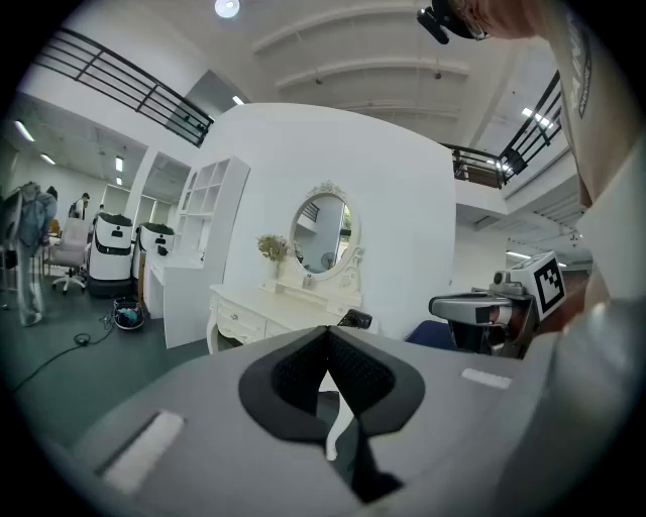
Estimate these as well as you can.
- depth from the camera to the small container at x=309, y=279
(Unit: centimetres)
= 93
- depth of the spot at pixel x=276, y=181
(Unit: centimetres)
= 124
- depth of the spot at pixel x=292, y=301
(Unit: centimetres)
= 92
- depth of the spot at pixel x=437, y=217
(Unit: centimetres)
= 83
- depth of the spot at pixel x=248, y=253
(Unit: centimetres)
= 128
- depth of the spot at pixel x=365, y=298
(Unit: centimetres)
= 92
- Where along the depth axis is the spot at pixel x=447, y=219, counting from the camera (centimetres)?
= 81
